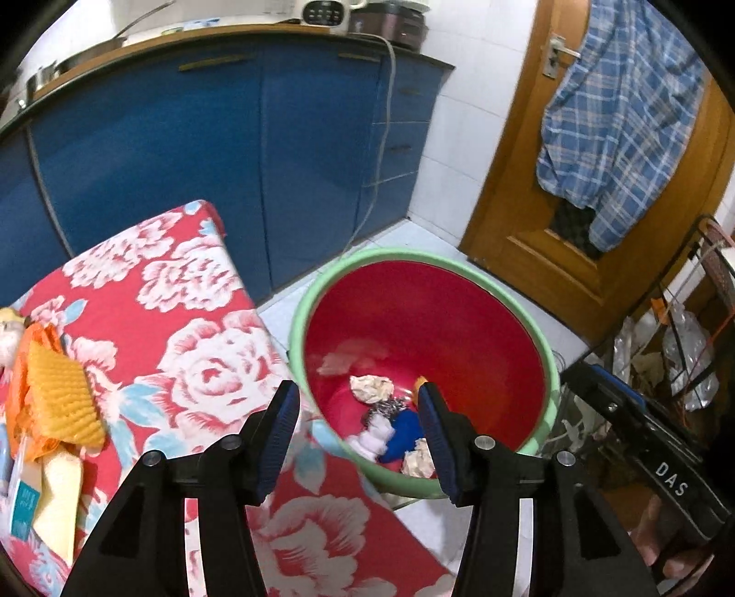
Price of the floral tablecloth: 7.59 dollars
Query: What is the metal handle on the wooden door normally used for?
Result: It is used to open and close the door.
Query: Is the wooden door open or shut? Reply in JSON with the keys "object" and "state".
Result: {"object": "wooden door", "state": "shut"}
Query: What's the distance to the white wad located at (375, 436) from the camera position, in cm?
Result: 37.0
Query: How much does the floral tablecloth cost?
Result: 7.59 dollars
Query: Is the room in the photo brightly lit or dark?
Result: Brightly lit
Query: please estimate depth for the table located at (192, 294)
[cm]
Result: 21.3
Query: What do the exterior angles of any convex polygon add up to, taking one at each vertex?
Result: They always add up to 360 degrees.
